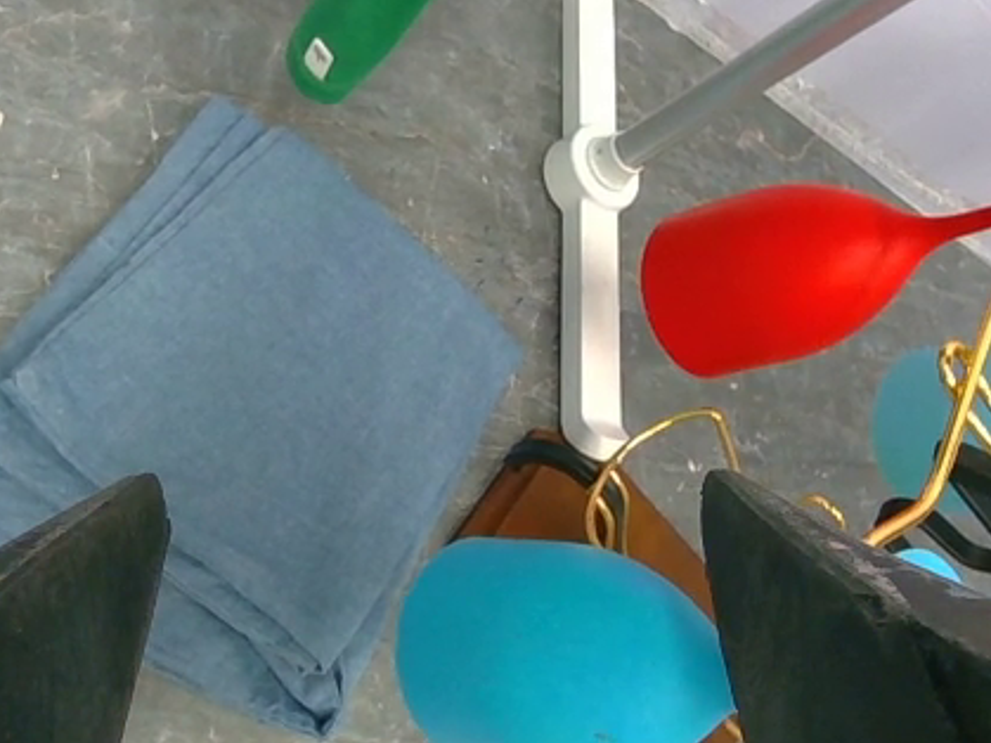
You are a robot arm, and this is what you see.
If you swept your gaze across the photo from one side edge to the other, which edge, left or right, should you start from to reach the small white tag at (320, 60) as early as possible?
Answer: left
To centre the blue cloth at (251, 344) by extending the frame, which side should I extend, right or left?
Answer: left
